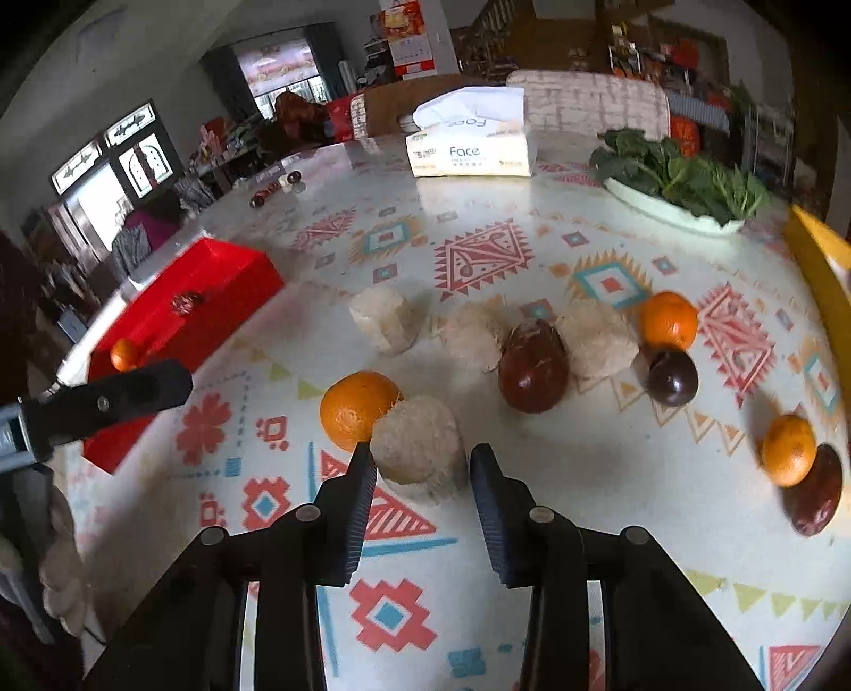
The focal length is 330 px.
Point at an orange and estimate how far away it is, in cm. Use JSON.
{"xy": [359, 399], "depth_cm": 12.7}
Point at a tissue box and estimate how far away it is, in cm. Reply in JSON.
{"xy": [471, 145], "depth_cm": 28.2}
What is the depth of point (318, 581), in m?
0.061
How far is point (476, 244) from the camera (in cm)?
22.6
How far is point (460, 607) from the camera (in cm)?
9.3
